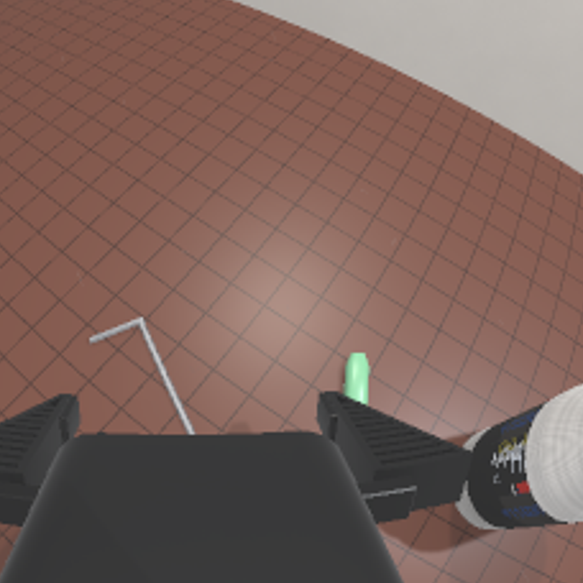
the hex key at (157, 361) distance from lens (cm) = 21
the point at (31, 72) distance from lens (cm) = 29
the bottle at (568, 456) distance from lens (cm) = 14
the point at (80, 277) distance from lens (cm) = 23
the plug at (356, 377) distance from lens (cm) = 22
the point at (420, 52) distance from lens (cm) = 54
